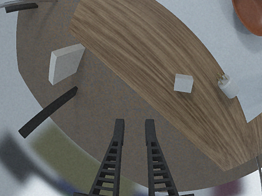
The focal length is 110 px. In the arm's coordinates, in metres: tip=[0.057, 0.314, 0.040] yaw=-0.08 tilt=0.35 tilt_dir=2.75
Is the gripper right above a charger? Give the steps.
Charger: at (228, 85)
Spot straight below the gripper: (156, 77)
Error right in the image ≈ 0.134 m
Error up in the image ≈ 0.028 m, ignoring height (the point only appears below the landing spot because of the viewpoint)
Image right, in the arm's axes = (cos(yaw), sin(yaw)) = (cos(-0.08), sin(-0.08)) = (0.997, -0.080)
Image up, in the arm's axes = (-sin(yaw), cos(yaw)) = (0.080, 0.997)
Move = error right × image right + error up × image up = 0.134 × (0.997, -0.080) + 0.028 × (0.080, 0.997) = (0.136, 0.017) m
Target = tip + move = (0.057, 0.314) + (0.136, 0.017) = (0.193, 0.331) m
Distance to move = √(0.136² + 0.017²) = 0.137 m
Lined up (within 0.02 m)? 0.137 ≥ 0.02, so no
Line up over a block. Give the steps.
Block: at (183, 83)
Spot straight below the gripper: (156, 77)
Error right in the image ≈ 0.054 m
Error up in the image ≈ 0.007 m, ignoring height (the point only appears below the landing spot because of the viewpoint)
Image right, in the arm's axes = (cos(yaw), sin(yaw)) = (cos(-0.08), sin(-0.08)) = (0.997, -0.080)
Image up, in the arm's axes = (-sin(yaw), cos(yaw)) = (0.080, 0.997)
Move = error right × image right + error up × image up = 0.054 × (0.997, -0.080) + 0.007 × (0.080, 0.997) = (0.054, 0.003) m
Target = tip + move = (0.057, 0.314) + (0.054, 0.003) = (0.111, 0.317) m
Distance to move = √(0.054² + 0.003²) = 0.054 m
Lined up before the move (within 0.02 m)? 0.054 ≥ 0.02, so no
